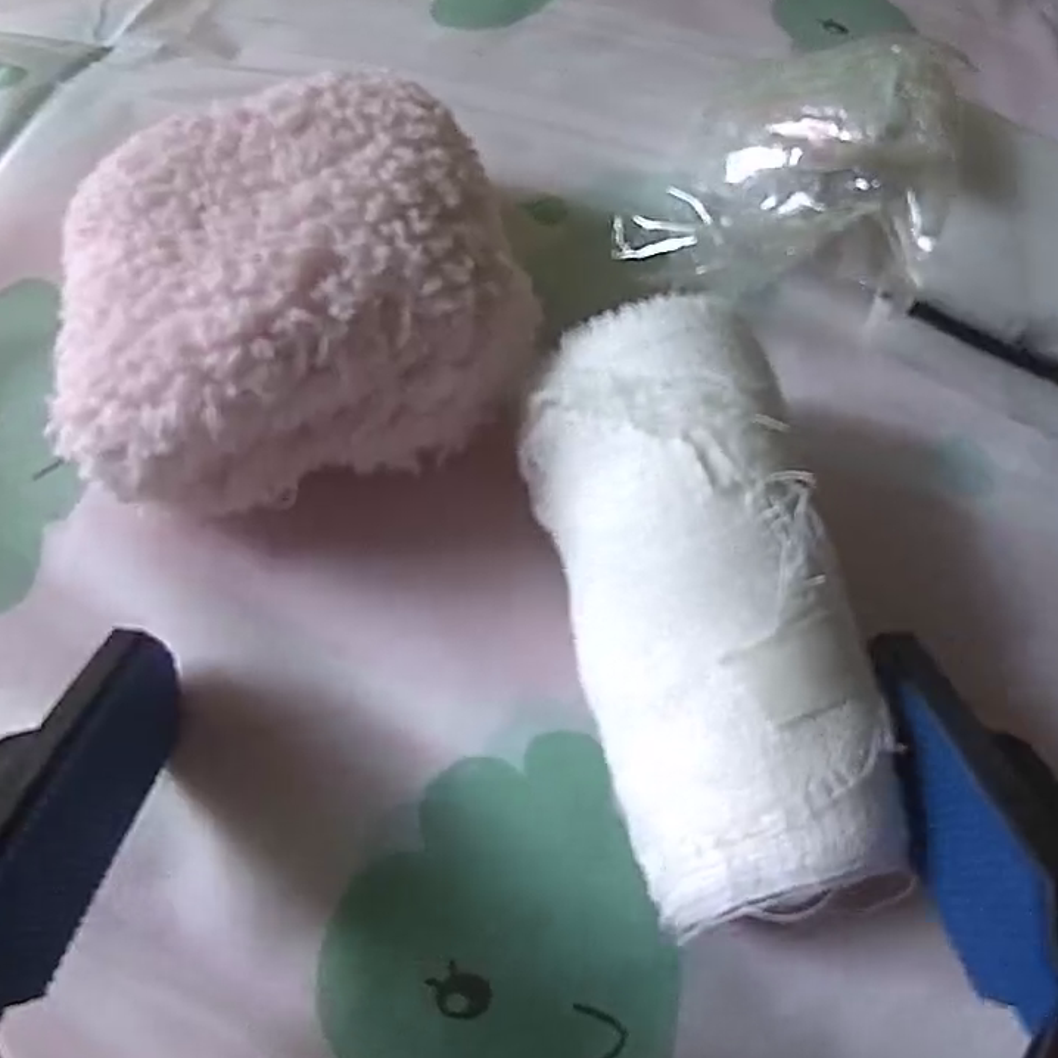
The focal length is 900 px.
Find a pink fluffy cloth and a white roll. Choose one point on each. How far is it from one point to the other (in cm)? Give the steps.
Pink fluffy cloth: pixel (295, 285), depth ≈ 11.4 cm
White roll: pixel (721, 656), depth ≈ 9.7 cm
Gap across the image ≈ 6.8 cm
Depth gap = 11.4 - 9.7 = 1.7 cm
Total distance = √(gap across the image² + depth gap²) = √(6.8² + 1.7²) = 7.0 cm
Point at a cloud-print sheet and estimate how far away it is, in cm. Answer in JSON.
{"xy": [392, 983], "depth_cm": 9.5}
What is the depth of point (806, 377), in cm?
15.0
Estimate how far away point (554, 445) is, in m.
0.117
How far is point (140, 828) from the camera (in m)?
0.104
